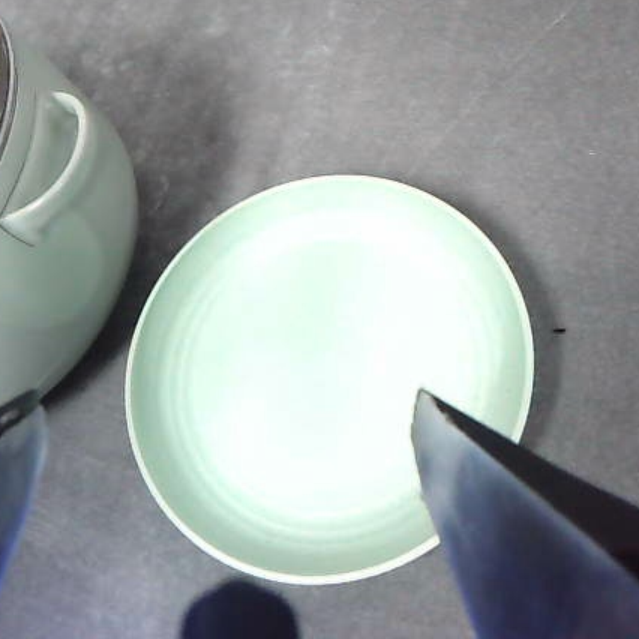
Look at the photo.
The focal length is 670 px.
Dragging the steamer to the right in the image: toward the centre or away from the centre?
(A) toward the centre
(B) away from the centre

(A) toward the centre

Would the test x > width / 2 evaluate to true for the steamer?
(A) yes
(B) no

(B) no

